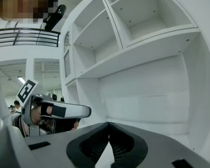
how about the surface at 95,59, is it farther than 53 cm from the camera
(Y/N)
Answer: Y
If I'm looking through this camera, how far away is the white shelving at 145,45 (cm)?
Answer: 19.4 cm
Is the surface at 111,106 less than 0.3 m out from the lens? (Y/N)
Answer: N
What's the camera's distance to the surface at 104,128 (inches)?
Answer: 3.3 in
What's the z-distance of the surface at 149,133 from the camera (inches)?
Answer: 2.2 in
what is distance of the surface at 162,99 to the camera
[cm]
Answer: 32.3 cm
